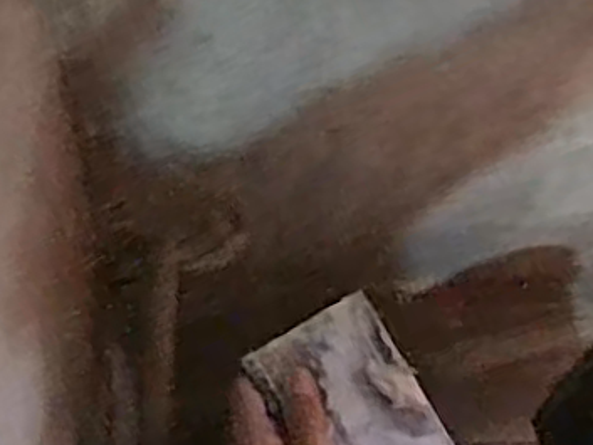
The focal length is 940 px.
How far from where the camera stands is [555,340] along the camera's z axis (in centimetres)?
99.8

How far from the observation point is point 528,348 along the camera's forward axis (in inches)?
38.72

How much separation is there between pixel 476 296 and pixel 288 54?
427mm

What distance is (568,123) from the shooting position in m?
0.733

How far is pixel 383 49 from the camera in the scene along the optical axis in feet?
2.080

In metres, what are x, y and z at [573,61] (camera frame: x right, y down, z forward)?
(0.186, -0.108, 0.669)

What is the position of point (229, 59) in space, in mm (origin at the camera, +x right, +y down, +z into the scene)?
(-45, -105, 616)

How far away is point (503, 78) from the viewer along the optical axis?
676mm

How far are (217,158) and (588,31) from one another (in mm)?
273

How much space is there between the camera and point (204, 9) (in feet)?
1.854

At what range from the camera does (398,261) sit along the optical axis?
0.924 m

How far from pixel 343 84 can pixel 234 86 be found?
0.257ft

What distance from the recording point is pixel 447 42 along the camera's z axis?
63.3cm

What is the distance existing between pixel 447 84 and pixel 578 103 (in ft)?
0.341

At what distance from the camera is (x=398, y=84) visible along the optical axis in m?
0.675

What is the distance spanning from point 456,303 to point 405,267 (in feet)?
0.229

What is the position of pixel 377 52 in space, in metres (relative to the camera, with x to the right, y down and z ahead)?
(0.052, -0.111, 0.636)
